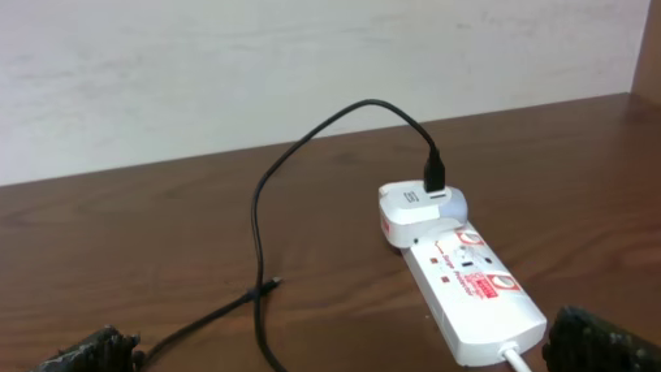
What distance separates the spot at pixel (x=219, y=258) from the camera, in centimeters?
39.2 cm.
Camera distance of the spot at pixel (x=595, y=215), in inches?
15.6 in.
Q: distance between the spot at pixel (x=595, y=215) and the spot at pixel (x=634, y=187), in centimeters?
7.2 cm.
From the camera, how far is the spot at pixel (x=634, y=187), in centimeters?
42.8 cm.
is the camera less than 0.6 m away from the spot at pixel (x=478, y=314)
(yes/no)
Yes.
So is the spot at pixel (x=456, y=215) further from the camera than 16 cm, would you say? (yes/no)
Yes.
